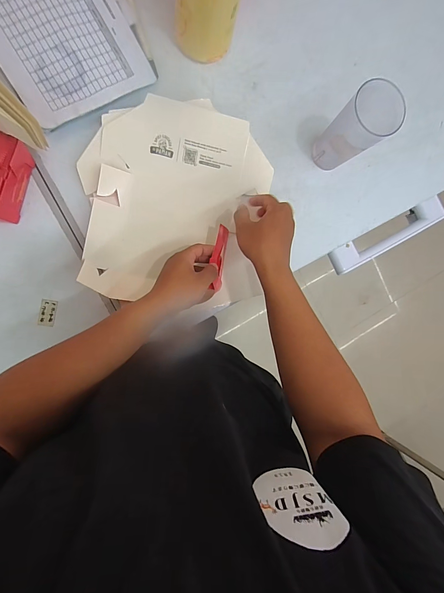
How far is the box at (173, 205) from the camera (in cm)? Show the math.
Edge pixels: (206, 99), (206, 310)
Actual size ≈ 35.9 cm
Size in pixels = 310 - 99 = 211 px
Focal length ≈ 290 px
Depth = focal length × actual size / size in pixels = 290 × 35.9 / 211 = 49.3 cm
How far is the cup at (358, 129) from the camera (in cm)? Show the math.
Edge pixels: (395, 84), (325, 170)
Actual size ≈ 19.2 cm
Size in pixels = √((395 - 325)² + (170 - 84)²) = 111 px
Depth = focal length × actual size / size in pixels = 290 × 19.2 / 111 = 50.2 cm
